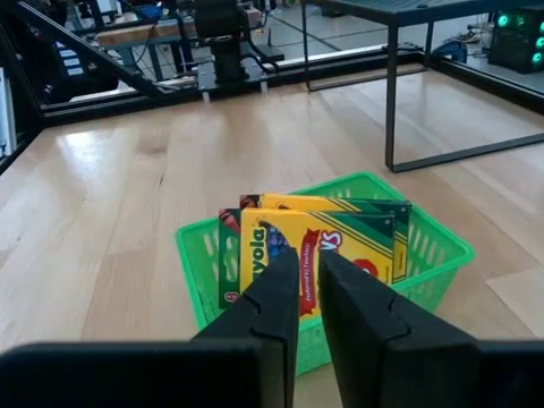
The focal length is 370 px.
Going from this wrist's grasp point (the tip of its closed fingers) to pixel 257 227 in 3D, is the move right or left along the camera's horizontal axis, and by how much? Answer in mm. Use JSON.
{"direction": "left", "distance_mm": 21}

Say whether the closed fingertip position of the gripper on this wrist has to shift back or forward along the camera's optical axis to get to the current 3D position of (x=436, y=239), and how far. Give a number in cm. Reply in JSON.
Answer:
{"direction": "forward", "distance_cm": 10.9}

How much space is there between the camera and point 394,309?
0.069m

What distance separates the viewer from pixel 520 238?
11.17 inches

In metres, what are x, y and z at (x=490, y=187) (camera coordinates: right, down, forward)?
(0.207, -0.016, 0.344)

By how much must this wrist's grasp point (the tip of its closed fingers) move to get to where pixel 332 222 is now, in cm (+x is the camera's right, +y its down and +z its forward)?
(2.6, -0.7, 12.1)

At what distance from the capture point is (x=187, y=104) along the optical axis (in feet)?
2.170

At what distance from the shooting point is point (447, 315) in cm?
23.5

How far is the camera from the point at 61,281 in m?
0.309

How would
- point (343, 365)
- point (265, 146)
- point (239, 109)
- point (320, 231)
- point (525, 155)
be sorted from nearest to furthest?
1. point (343, 365)
2. point (320, 231)
3. point (525, 155)
4. point (265, 146)
5. point (239, 109)

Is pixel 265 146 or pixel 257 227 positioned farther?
pixel 265 146

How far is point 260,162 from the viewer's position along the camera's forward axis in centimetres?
44.4

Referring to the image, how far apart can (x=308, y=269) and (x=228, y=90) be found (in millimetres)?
510

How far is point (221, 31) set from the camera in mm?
615

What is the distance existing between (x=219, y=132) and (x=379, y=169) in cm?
25.1

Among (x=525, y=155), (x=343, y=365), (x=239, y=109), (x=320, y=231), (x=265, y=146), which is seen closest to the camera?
(x=343, y=365)

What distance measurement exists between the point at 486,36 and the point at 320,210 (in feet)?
13.115

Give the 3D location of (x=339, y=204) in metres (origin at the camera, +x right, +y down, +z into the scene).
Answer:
(0.044, 0.000, 0.239)

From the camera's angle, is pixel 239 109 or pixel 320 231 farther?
pixel 239 109

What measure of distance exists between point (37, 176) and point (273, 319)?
531mm

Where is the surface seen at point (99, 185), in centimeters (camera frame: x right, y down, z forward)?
(-20.9, -2.3, 44.7)

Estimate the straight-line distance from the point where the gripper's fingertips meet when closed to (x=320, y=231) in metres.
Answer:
0.124

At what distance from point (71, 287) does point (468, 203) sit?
34.9cm

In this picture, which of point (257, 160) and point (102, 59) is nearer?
point (257, 160)

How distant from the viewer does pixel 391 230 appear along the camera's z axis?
22.5 centimetres

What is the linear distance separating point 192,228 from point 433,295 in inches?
6.16

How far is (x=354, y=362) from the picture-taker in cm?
7.7
